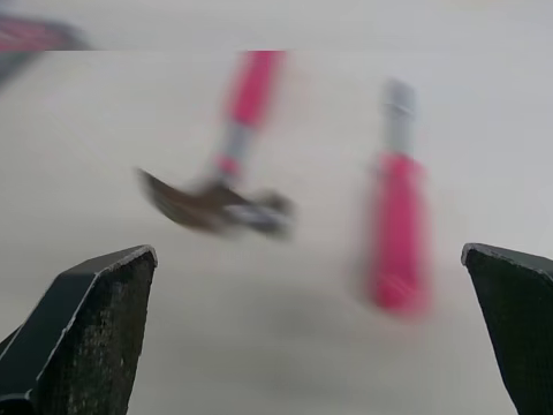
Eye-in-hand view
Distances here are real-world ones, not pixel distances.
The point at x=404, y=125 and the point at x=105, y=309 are 24.0 cm apart.
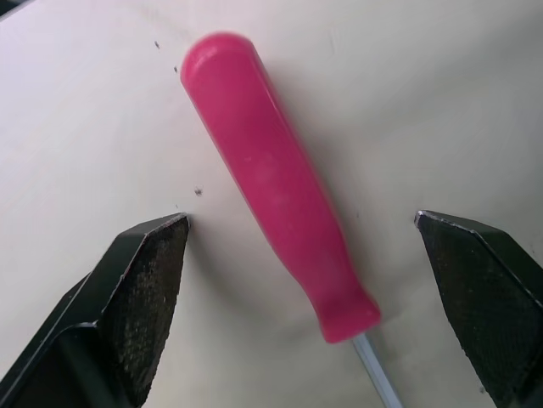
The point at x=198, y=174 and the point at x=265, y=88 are 3.5 cm apart.
